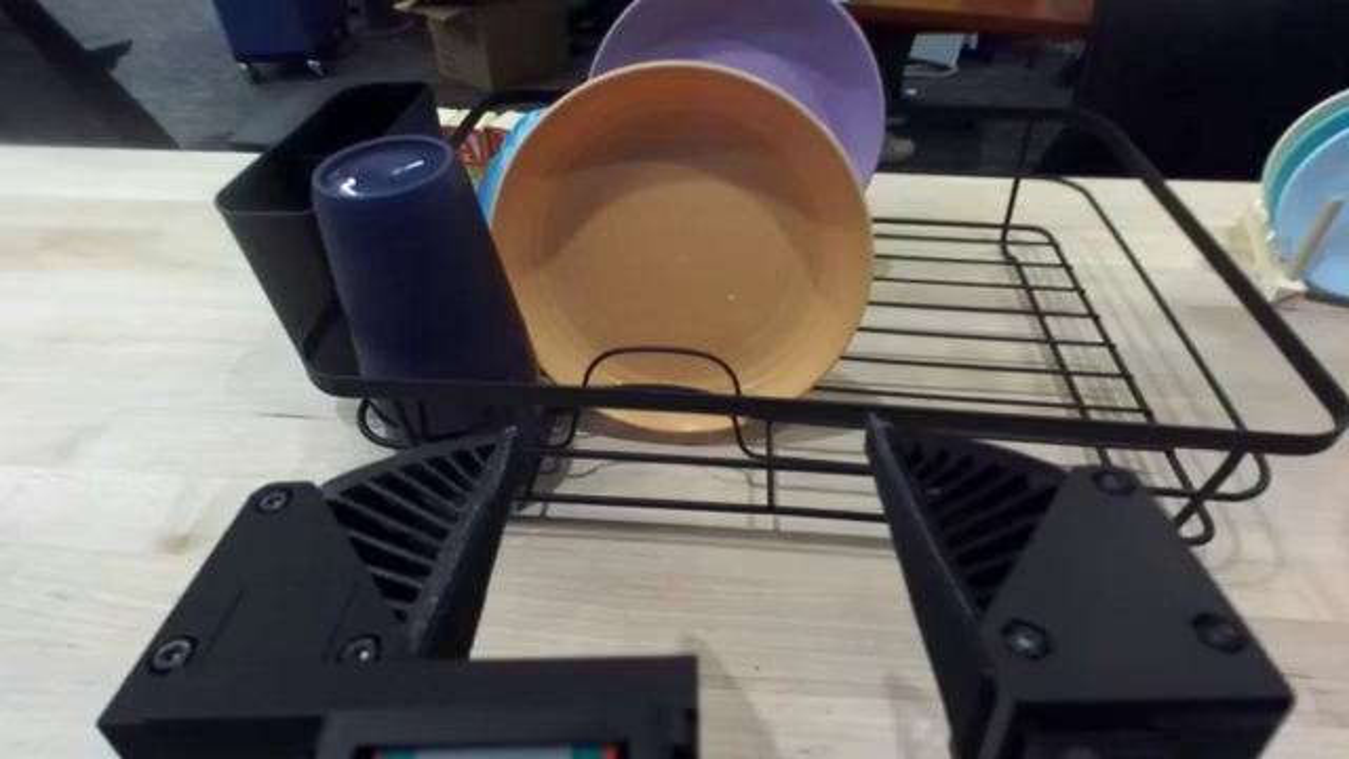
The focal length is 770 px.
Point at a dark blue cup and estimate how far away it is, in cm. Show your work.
Location: (418, 275)
Endpoints: (337, 294), (493, 248)
Size in the image = sqrt((493 - 337)^2 + (294 - 248)^2) = 163 px
Physical size: about 6.0 cm
Distance = focal length * physical size / size in the image = 770 * 6.0 / 163 = 28.3 cm
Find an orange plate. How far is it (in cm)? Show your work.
Location: (681, 222)
Endpoints: (676, 347), (694, 63)
Size in the image = sqrt((694 - 676)^2 + (347 - 63)^2) = 285 px
Physical size: about 13.2 cm
Distance = focal length * physical size / size in the image = 770 * 13.2 / 285 = 35.7 cm
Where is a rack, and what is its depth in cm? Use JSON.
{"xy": [981, 281], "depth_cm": 50.9}
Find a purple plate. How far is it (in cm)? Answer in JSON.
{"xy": [793, 41], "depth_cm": 44.5}
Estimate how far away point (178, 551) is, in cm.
34.5
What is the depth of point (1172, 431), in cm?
26.9
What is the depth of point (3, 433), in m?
0.402
